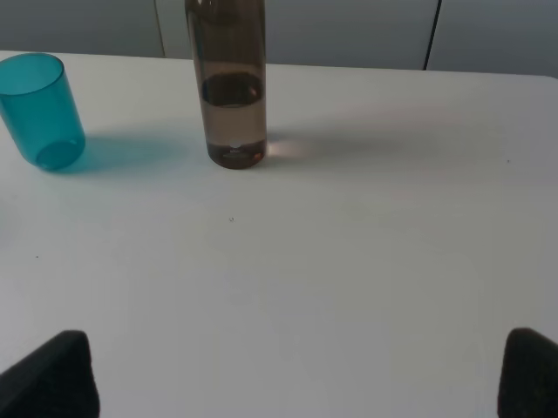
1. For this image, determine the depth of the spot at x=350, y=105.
60.6 cm
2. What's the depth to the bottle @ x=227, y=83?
45.9 cm
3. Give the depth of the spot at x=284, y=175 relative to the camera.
52.8 cm
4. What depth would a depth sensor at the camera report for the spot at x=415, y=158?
54.4 cm
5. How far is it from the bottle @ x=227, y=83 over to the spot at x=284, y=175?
11.4 cm
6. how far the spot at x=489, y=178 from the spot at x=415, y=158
7.4 cm
